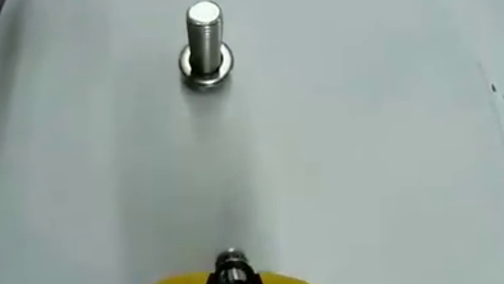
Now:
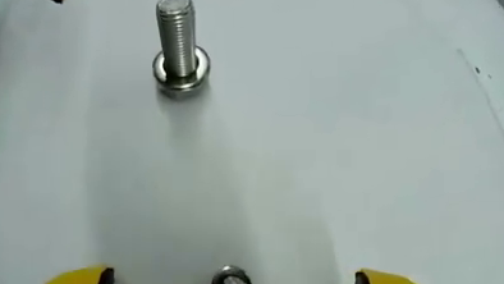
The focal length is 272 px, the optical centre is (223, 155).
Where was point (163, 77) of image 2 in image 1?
[188, 71]
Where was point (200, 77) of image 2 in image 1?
[223, 74]
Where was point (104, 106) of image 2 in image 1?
[130, 92]
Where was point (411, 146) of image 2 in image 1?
[416, 159]
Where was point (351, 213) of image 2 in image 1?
[348, 215]
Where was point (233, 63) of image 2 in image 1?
[257, 59]
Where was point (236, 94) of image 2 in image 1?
[256, 91]
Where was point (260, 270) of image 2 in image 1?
[259, 257]
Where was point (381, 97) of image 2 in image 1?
[396, 107]
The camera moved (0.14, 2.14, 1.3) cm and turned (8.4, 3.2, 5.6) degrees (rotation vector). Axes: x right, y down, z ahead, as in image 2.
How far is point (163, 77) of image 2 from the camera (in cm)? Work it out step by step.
Same point in image 1: (188, 71)
Lens distortion: small
Without the rotation = (188, 71) rotated by (-8.4, -3.2, -5.6) degrees = (168, 117)
Shift in y = 117 - 77 = 40 px
Pixels from centre = 117 - 155 = -38 px
Depth = (focal length * move down - pixels from centre * move ahead) / shift = (272 * 2.14 - (-38) * 1.3) / 40 = (582.08 - (-49.4)) / 40 = 631.48 / 40 = 15.8 cm
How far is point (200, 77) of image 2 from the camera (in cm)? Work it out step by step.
Same point in image 1: (223, 74)
Lens distortion: small
Without the rotation = (223, 74) rotated by (-8.4, -3.2, -5.6) degrees = (202, 117)
Shift in y = 117 - 77 = 40 px
Pixels from centre = 117 - 155 = -38 px
Depth = (focal length * move down - pixels from centre * move ahead) / shift = (272 * 2.14 - (-38) * 1.3) / 40 = (582.08 - (-49.4)) / 40 = 631.48 / 40 = 15.8 cm
